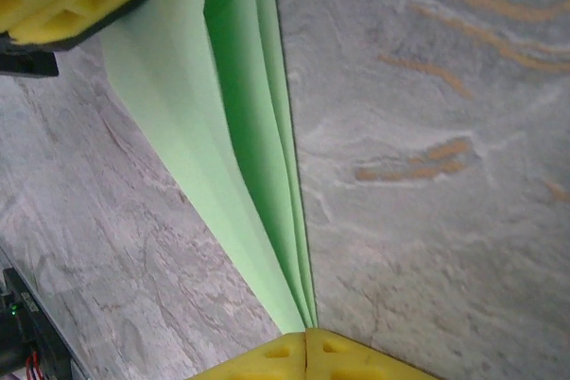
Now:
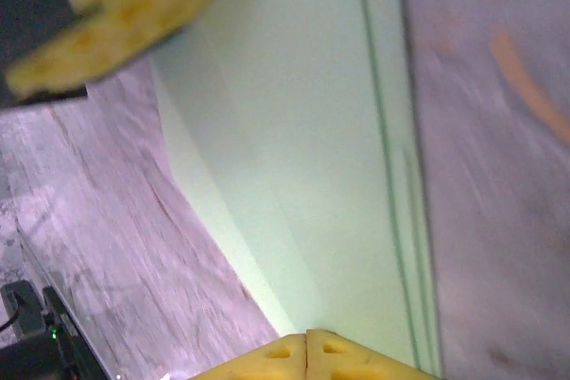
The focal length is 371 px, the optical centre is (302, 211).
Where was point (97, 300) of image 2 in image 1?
[63, 280]
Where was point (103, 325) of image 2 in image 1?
[67, 303]
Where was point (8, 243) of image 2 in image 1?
out of view
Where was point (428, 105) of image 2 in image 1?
out of view
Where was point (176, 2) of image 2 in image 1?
out of view
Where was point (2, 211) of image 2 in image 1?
out of view
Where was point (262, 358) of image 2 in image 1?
on the gripper
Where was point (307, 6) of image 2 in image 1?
out of view
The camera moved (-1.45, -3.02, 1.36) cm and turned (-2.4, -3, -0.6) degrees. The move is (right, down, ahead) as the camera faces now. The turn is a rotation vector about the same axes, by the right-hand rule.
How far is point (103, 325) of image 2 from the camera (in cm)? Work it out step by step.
Same point in image 1: (67, 303)
Lens distortion: small
Without the rotation = (67, 303) rotated by (2.4, 3, 0.6) degrees = (95, 282)
Shift in y = 282 - 325 = -43 px
Pixels from centre = 282 - 211 = 71 px
Depth = (focal length · move down - pixels from centre · move ahead) / shift = (371 · (-3.02) - 71 · 1.36) / (-43) = (-1120.42 - 96.56) / (-43) = -1216.98 / (-43) = 28.3 cm
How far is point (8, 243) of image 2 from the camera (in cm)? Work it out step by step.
Same point in image 1: out of view, so can't triangulate
Estimated depth ≈ 57.6 cm
